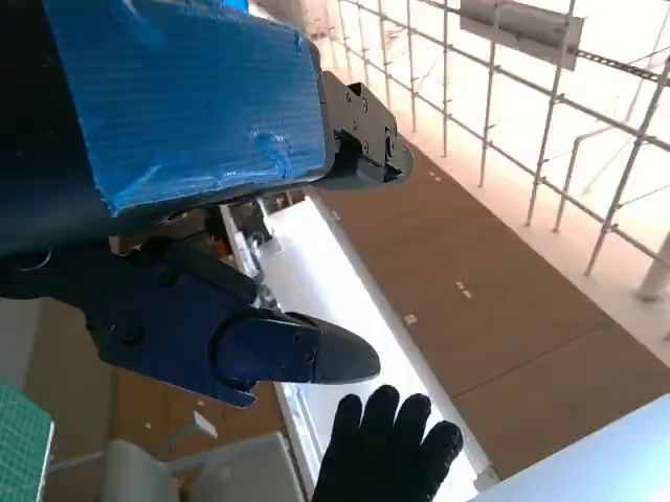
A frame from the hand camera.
Q1. Find the distance between the surface at (342, 311) and the camera.
A1. 2.83m

Q2. Looking at this photo, is the surface at (476, 100) farther from the camera than the surface at (602, 438)?
A2. yes

Q3. Estimate the distance between the camera and the surface at (409, 82).
A3. 3.97m

Q4. Tell me whether the surface at (461, 218) is closer to the camera than the surface at (241, 228).
A4. yes

